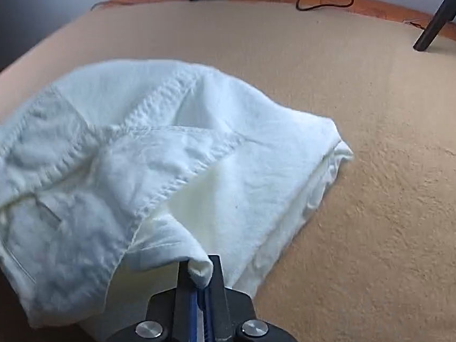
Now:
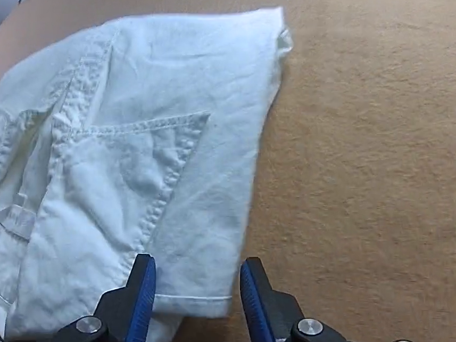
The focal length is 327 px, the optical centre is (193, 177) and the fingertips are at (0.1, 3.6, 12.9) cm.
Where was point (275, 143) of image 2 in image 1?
[324, 224]
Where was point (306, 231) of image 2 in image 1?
[334, 300]
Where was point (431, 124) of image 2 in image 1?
[445, 237]
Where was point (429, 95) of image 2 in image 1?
[449, 214]
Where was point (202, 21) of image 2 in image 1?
[269, 104]
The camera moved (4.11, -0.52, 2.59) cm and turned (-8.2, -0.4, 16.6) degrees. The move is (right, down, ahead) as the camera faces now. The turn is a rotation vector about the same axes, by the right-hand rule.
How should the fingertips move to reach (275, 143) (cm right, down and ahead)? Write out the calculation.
Match in image 1: (324, 224)
Lens distortion: too large to triangulate
Depth ≈ 16.6 cm
Right of the camera ≈ 4.3 cm
Down from the camera ≈ -1.8 cm
Offset = (right, down, depth) - fingertips = (4.3, -1.8, 16.6) - (0.1, 3.6, 12.9) = (4.2, -5.4, 3.7) cm
Between the fingers? no
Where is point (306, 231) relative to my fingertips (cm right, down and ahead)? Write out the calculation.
Match in image 1: (334, 300)
Lens distortion: too large to triangulate
Depth ≈ 14.0 cm
Right of the camera ≈ 5.1 cm
Down from the camera ≈ 2.4 cm
Offset = (right, down, depth) - fingertips = (5.1, 2.4, 14.0) - (0.1, 3.6, 12.9) = (5.0, -1.2, 1.1) cm
Between the fingers? maybe
